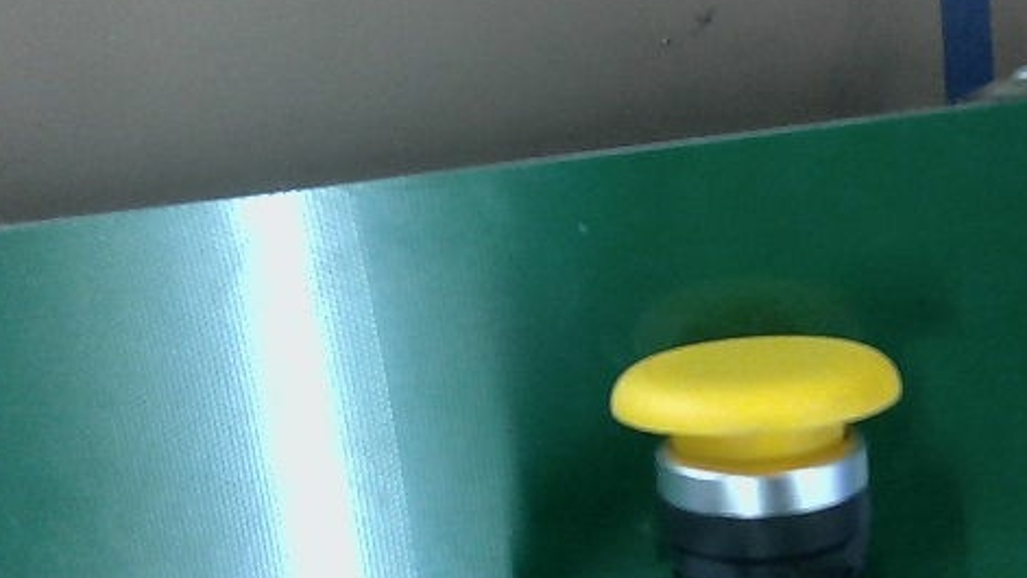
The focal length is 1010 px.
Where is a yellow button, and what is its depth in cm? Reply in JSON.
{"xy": [768, 398], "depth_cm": 13.8}
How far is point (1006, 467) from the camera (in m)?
0.160
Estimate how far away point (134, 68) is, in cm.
23.4
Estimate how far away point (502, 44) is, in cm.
22.6
